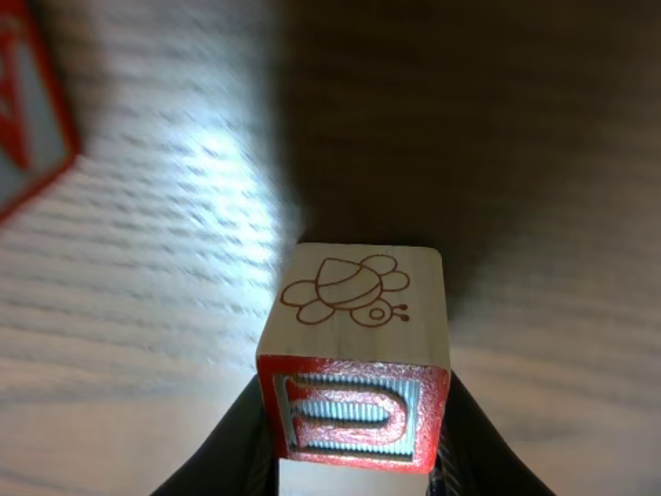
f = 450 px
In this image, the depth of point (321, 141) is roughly 0.077 m.
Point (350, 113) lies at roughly 0.074 m from the camera.
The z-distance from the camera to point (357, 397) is 0.073 m.
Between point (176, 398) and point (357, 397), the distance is 0.071 m.
